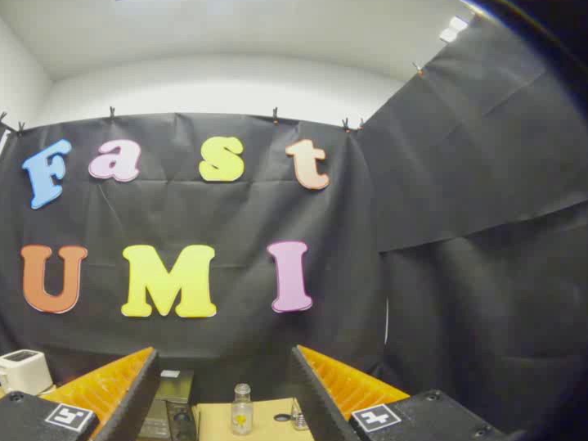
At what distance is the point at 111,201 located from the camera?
2.833 feet

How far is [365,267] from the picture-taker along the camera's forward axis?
108.7 centimetres

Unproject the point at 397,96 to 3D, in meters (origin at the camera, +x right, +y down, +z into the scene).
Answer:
(0.507, -0.634, 1.006)

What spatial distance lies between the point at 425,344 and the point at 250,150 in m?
1.15

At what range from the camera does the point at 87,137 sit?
87.1cm

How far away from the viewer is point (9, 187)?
63.4 centimetres

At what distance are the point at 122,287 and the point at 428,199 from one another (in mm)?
1196

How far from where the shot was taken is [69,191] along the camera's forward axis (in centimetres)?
77.9

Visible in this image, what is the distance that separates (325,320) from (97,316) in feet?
2.93

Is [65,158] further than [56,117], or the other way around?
[56,117]

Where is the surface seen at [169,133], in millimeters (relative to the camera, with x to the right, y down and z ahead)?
(-537, -471, 1049)

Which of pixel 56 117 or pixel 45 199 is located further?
pixel 56 117

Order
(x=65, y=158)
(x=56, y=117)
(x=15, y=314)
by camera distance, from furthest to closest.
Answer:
(x=56, y=117)
(x=65, y=158)
(x=15, y=314)

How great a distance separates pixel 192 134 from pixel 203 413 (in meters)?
1.28

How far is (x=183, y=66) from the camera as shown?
61.92 inches

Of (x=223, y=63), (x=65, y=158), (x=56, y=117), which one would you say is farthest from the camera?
(x=223, y=63)

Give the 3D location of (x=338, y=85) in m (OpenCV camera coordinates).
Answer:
(0.446, -1.263, 1.914)

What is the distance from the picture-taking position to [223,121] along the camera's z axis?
3.782 feet

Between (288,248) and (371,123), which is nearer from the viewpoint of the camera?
(288,248)

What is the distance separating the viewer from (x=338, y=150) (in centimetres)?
127.3

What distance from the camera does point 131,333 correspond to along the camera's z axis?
729 millimetres

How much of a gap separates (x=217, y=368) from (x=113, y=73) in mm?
2378

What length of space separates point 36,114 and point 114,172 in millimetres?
1436
